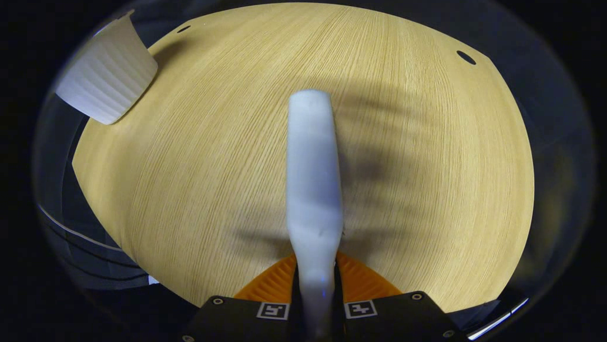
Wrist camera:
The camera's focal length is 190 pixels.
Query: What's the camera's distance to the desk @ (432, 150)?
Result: Approx. 167 millimetres.
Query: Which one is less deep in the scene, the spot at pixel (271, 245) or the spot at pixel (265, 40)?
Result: The spot at pixel (271, 245).
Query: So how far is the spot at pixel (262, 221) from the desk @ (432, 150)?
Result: Approx. 193 millimetres.
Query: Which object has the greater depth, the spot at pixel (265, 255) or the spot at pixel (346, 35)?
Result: The spot at pixel (346, 35).
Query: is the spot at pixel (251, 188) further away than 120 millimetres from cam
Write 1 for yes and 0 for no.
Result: 1
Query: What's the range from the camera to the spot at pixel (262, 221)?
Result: Approx. 167 millimetres.
